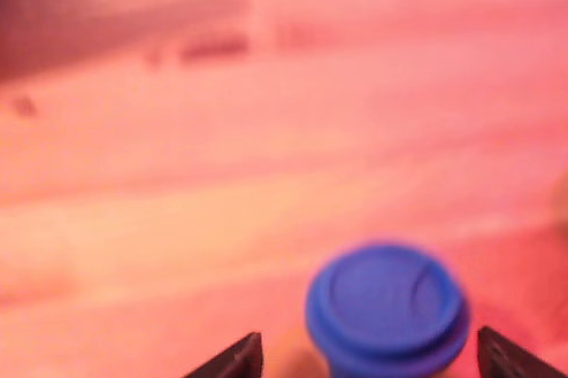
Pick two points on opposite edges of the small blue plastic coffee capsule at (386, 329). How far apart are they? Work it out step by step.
Physical size ~ 3.2 cm
Endpoints: (325, 357), (464, 295)
Size in pixels = sqrt((464 - 325)**2 + (357 - 295)**2) = 152 px
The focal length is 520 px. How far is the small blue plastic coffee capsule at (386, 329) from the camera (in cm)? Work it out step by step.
Depth = focal length * physical size / size in pixels = 520 * 3.2 / 152 = 10.9 cm
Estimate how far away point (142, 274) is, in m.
0.17
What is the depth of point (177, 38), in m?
0.28
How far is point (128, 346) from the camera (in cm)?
14.8
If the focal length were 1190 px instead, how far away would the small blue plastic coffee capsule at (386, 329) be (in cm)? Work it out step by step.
Depth = focal length * physical size / size in pixels = 1190 * 3.2 / 152 = 25.1 cm
